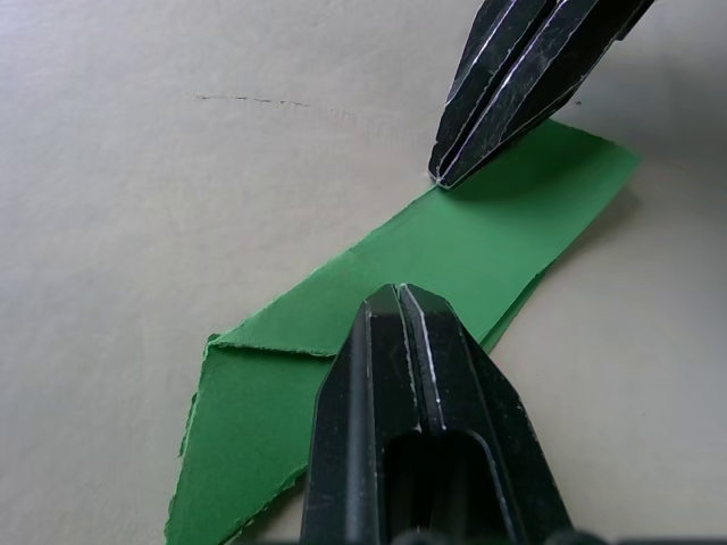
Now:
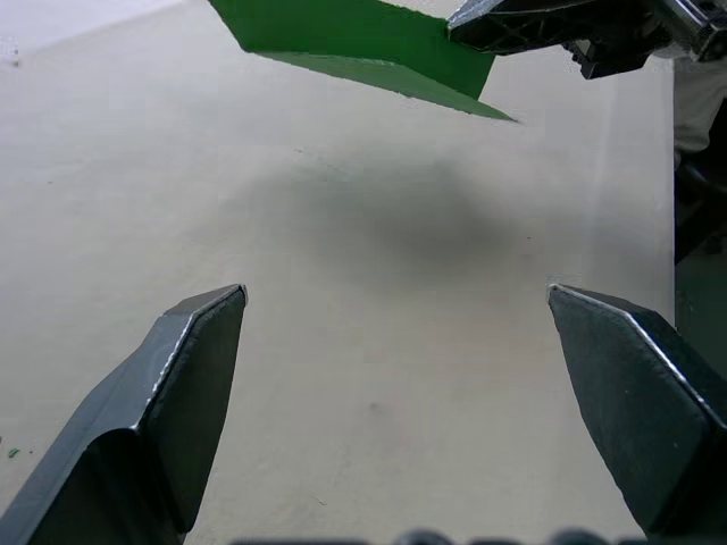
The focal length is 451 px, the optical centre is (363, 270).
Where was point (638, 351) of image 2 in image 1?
on the gripper
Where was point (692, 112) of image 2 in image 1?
out of view
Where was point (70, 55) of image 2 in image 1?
out of view
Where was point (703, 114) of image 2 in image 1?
out of view
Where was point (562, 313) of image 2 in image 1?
on the gripper
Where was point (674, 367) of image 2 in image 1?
on the gripper
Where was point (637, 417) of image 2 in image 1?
on the gripper
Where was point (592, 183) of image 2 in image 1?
out of view
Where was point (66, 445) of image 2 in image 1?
on the gripper
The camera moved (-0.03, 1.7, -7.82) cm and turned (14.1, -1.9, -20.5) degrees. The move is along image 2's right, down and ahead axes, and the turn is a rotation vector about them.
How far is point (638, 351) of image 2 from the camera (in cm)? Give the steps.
Same point in image 1: it moves with the camera, so can't triangulate
Depth ~ 7.2 cm
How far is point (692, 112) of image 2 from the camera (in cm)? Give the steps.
Same point in image 1: out of view, so can't triangulate
Depth ~ 87.6 cm
